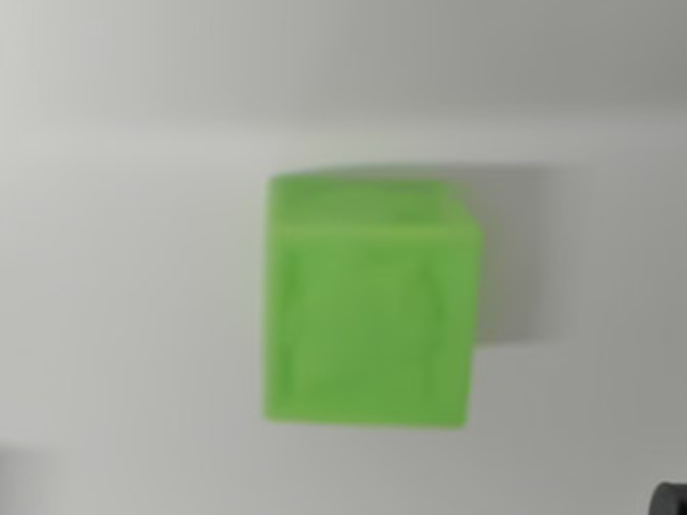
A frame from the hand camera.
Input: Planning a pinch grasp on the bright green cube: how wide is it in mm?
Output: 54
Input: the depth at the bright green cube in mm?
Output: 262
